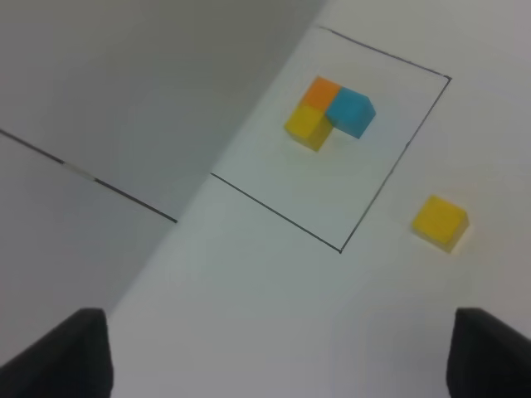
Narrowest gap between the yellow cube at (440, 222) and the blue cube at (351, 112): 12.9 cm
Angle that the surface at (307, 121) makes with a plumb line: 89 degrees
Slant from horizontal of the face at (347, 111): 2 degrees
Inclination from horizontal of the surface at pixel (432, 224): 2 degrees
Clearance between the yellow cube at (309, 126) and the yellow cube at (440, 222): 16.3 cm
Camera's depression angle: 59 degrees
